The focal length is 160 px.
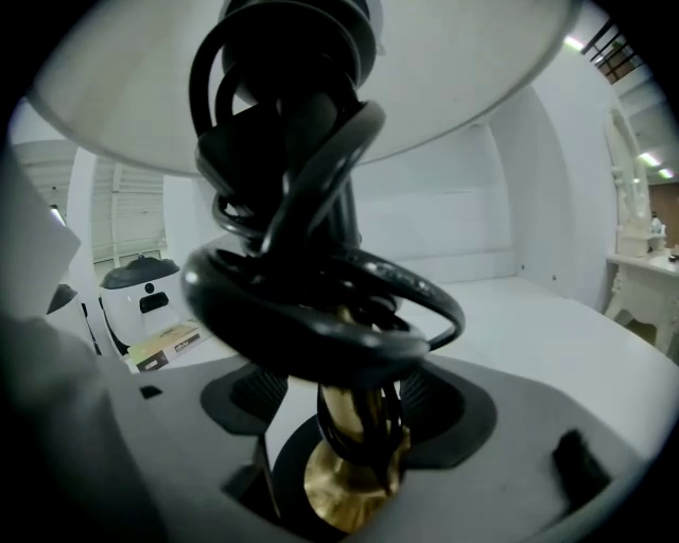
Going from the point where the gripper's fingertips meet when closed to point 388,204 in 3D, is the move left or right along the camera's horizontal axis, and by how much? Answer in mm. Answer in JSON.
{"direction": "right", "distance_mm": 155}

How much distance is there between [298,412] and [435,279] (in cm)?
48.7

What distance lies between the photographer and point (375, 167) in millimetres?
455

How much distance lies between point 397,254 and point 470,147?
43.6 centimetres

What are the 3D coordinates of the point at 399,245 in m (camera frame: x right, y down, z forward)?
(0.182, -0.079, 0.483)

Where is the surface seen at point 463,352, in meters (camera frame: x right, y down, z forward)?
(0.164, 0.111, 0.171)

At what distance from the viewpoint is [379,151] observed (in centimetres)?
43.9

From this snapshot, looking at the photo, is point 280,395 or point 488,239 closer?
point 280,395

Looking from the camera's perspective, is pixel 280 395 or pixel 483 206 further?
pixel 483 206

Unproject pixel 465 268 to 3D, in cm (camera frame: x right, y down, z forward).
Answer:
(38.3, -0.6, 42.4)

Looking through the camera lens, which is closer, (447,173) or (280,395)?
(280,395)

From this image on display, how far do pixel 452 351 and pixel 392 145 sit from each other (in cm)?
56.7

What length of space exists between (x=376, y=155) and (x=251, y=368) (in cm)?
58.8

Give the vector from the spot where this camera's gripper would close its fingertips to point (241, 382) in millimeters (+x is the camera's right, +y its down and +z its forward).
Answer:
(-39, -2, -49)

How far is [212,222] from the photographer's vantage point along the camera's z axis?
480mm

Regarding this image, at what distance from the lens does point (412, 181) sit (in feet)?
1.425

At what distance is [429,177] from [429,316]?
41.2 centimetres

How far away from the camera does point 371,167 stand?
0.457 meters

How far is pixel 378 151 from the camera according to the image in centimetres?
44.0

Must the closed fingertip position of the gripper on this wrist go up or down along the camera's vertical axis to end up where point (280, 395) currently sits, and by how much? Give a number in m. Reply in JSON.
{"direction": "down", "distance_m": 0.032}

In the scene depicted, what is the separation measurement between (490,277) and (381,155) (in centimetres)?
52.0

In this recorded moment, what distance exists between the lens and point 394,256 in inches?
19.44

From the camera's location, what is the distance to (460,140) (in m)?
0.355

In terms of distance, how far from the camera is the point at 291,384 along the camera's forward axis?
17.6 cm

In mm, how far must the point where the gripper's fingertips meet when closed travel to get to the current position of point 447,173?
566
